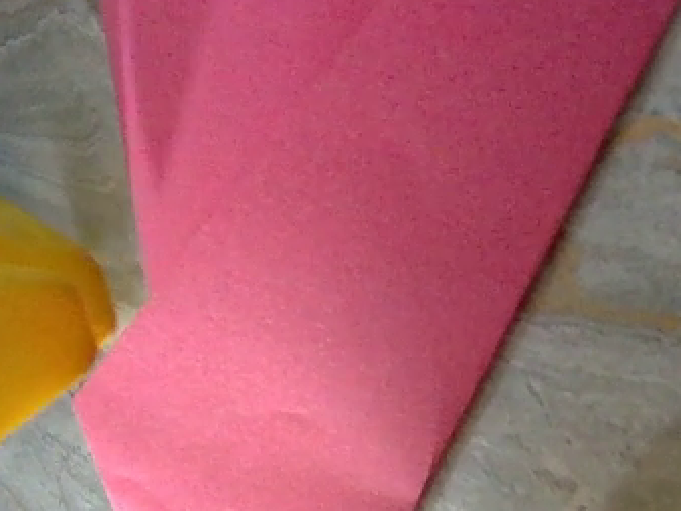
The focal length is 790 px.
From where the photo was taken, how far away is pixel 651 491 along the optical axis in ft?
0.239

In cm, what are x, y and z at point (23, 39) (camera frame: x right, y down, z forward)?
(-5.3, -3.6, 14.2)

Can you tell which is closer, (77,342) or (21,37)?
(77,342)

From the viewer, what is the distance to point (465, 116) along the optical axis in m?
0.076

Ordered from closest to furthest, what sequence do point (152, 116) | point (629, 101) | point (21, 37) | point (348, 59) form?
point (629, 101), point (348, 59), point (152, 116), point (21, 37)

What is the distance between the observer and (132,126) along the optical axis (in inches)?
4.78

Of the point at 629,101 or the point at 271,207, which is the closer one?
the point at 629,101

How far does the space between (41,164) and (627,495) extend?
0.120 meters

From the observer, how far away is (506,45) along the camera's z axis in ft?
0.231

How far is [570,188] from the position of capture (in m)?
0.070

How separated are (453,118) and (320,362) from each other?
0.039 m

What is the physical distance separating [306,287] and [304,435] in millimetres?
23

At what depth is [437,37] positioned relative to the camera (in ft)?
0.249

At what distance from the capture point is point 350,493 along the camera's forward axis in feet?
0.354

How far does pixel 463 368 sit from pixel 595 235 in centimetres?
2.4

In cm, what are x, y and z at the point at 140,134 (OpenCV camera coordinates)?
(-2.9, -1.7, 12.0)

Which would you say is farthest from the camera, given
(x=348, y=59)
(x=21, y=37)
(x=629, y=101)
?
(x=21, y=37)

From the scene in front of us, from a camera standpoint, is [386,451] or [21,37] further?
[21,37]

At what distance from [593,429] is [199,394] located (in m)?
0.066

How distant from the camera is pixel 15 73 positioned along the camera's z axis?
0.488 ft

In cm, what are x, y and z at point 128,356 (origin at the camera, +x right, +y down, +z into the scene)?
(-3.5, 1.7, 13.3)

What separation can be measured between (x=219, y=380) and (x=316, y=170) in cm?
4.1

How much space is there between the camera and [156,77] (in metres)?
0.113
